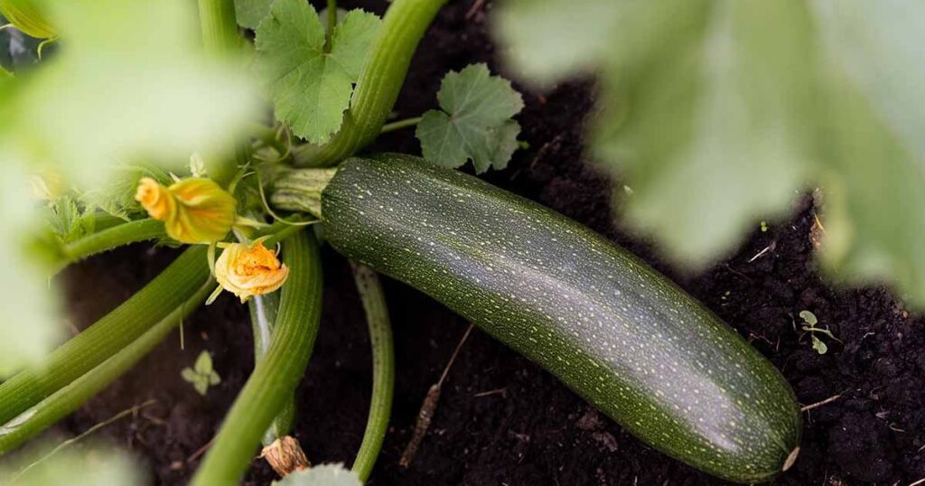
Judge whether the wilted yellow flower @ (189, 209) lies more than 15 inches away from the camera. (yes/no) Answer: yes
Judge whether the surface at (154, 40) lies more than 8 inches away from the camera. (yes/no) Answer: yes
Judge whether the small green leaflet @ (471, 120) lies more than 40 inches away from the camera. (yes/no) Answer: no
